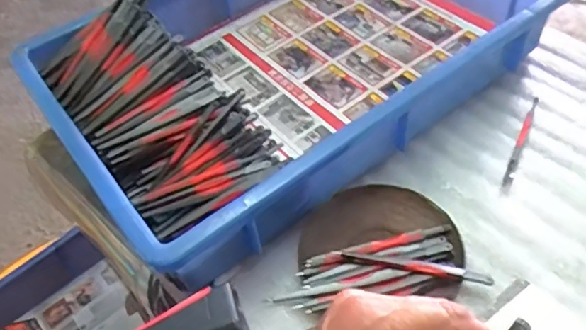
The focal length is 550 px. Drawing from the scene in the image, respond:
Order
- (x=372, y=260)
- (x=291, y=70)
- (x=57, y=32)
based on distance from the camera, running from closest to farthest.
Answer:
(x=372, y=260)
(x=57, y=32)
(x=291, y=70)

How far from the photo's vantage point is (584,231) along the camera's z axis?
0.408 meters

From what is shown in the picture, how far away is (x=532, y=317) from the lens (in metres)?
0.312

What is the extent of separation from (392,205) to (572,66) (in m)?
0.251

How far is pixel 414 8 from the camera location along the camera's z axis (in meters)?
0.595

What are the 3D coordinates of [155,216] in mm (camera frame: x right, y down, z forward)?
(-100, 37, 412)

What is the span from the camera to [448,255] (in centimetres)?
39.0

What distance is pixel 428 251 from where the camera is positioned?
15.40 inches

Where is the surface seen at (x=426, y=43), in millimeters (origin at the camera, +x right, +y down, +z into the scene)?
(137, -125, 551)

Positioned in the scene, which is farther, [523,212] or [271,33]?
[271,33]

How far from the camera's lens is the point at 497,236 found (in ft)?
1.340

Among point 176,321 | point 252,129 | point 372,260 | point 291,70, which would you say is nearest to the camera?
point 176,321

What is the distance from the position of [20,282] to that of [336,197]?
44.4cm

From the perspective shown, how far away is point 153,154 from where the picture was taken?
43.9cm

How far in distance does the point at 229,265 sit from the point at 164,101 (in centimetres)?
14.1

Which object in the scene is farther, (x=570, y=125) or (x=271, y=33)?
(x=271, y=33)

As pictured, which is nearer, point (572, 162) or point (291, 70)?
point (572, 162)

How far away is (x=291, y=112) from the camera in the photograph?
51.4cm

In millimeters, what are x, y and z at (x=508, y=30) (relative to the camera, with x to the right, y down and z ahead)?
(178, -111, 439)

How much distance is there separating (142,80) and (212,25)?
0.543 feet

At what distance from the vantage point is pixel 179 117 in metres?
0.440

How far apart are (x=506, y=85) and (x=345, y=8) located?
0.663ft

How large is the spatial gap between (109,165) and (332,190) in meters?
0.175
